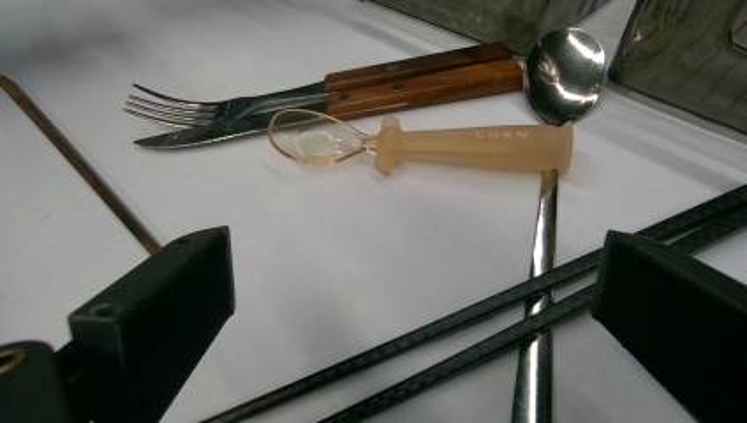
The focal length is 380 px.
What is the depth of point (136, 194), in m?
0.18
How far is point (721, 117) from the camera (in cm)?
15.4
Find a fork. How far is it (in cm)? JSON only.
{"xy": [175, 111], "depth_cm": 22.1}
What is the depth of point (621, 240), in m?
0.08
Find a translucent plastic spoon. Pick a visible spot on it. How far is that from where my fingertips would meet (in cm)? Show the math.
Where the fingertips would meet: pixel (403, 233), depth ≈ 11.2 cm
Translucent plastic spoon: pixel (312, 136), depth ≈ 18.9 cm
Ahead = object depth - fingertip depth = 18.9 - 11.2 = 7.7 cm
Right of the fingertips ≈ -3.9 cm
Down from the fingertips ≈ -4.3 cm
Distance = sqrt(ahead^2 + right^2 + down^2) = sqrt(7.7^2 + (-3.9)^2 + (-4.3)^2) = 9.6 cm
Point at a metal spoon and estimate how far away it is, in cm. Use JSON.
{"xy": [564, 66], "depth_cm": 17.1}
